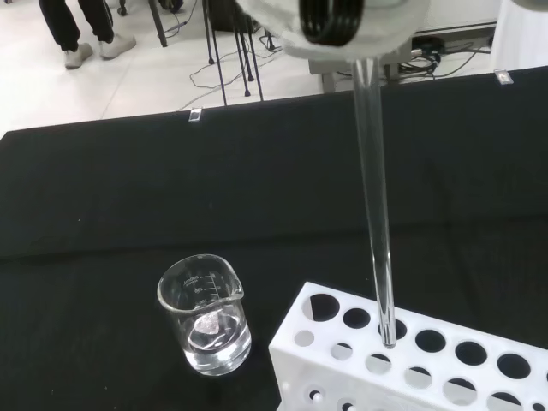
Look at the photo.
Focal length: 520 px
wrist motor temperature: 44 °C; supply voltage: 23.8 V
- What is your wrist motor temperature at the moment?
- My wrist motor temperature is 44 °C.
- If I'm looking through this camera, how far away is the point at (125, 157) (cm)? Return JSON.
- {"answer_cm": 81.5}
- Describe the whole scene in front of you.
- A clear glass tube hangs down from the gripper over a white rack with rows of round holes, on a table covered in black cloth. A glass beaker holding some clear liquid stands to the left of the rack. Beyond the table there is a pale floor with cables, thin dark legs of some stand or furniture, and a person's lower legs in dark trousers and light shoes.
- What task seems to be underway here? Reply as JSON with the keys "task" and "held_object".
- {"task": "placing a glass tube into a rack or lifting it out", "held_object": "clear glass tube"}
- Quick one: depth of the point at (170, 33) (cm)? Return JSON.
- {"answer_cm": 334.8}
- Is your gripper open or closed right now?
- It looks closed around the top of a clear glass tube, though the fingers are only partly in view.
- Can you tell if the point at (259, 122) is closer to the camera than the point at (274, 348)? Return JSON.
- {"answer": false}
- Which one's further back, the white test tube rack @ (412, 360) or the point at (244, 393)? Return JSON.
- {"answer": "point at (244, 393)"}
